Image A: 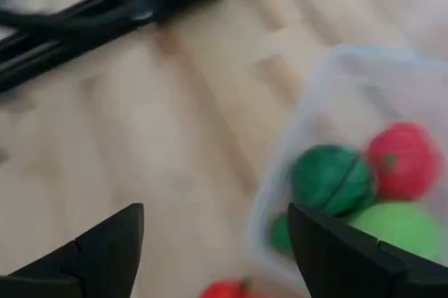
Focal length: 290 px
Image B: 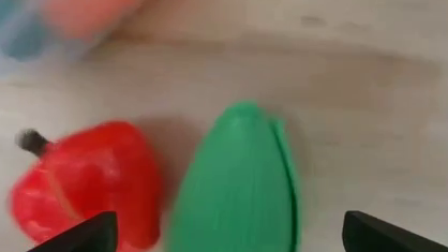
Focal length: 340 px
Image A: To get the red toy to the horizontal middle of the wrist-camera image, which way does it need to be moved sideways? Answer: Left
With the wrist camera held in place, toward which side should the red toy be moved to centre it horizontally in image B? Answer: Right
